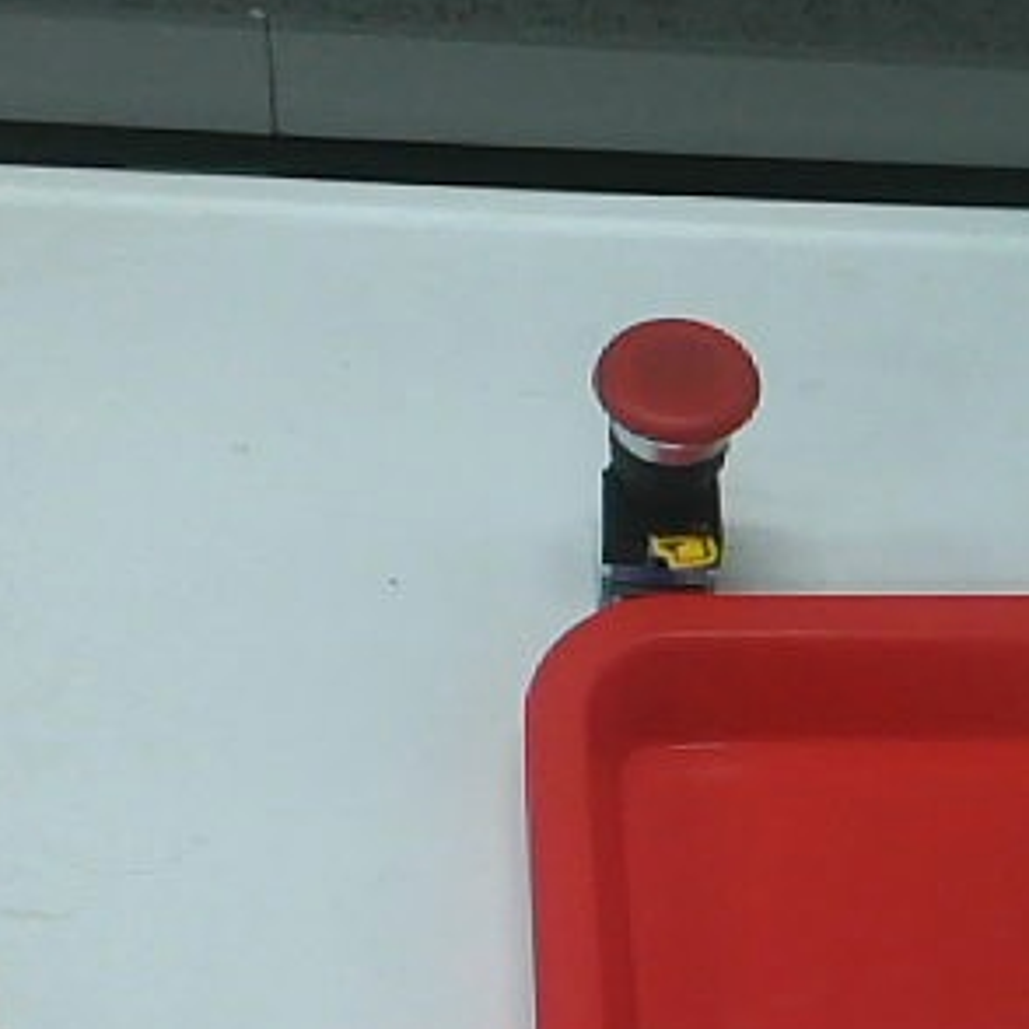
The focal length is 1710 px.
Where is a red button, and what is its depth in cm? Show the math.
Pixel: (677, 383)
Opposite edges: (596, 383), (757, 383)
Size in the image = 757 − 596 = 161 px
True size ≈ 3.7 cm
Distance from the camera = focal length × true size / size in the image = 1710 × 3.7 / 161 = 39.3 cm
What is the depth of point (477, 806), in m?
0.408
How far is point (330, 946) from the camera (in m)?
0.383
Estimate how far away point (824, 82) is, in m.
0.530
